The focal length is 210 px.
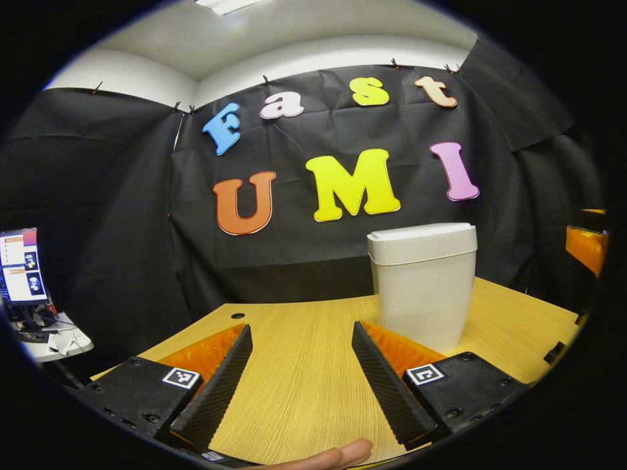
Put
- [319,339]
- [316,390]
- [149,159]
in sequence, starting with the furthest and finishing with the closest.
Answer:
1. [149,159]
2. [319,339]
3. [316,390]

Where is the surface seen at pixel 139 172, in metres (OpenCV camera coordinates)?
(-0.742, -0.313, 0.626)

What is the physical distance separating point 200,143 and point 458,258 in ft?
3.559

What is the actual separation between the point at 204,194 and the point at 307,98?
70.1 cm

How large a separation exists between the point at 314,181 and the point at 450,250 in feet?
2.016

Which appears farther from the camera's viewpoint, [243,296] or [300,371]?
[243,296]

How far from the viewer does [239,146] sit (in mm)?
805

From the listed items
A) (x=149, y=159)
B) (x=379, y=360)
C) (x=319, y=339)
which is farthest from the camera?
(x=149, y=159)

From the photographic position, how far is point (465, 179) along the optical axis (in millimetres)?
652

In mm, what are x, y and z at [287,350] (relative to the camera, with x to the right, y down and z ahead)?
(-51, 274, 370)

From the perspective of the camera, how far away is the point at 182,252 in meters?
0.782

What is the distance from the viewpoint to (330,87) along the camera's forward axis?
777 mm

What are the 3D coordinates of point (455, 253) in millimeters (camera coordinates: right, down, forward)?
(203, 29, 247)

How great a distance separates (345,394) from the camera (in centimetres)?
22.4

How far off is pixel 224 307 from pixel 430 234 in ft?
2.234

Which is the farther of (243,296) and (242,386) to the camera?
(243,296)

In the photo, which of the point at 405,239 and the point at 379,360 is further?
the point at 405,239

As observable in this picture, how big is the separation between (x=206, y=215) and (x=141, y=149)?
1.656 feet

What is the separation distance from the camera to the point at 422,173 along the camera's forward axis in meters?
0.693

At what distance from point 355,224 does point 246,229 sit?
16.22 inches

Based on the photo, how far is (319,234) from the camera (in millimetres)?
742

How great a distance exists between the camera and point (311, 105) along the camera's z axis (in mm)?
794

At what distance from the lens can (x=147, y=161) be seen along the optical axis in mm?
661
